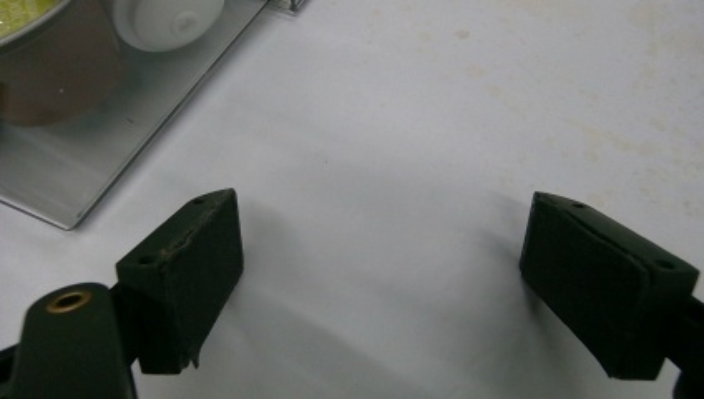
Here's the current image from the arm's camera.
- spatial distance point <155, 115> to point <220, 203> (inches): 2.4
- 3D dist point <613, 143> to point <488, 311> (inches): 3.0
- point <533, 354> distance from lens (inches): 3.7
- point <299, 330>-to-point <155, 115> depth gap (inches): 1.0
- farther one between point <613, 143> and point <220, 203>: point <613, 143>
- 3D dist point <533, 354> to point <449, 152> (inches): 2.5
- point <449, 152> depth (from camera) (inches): 4.8
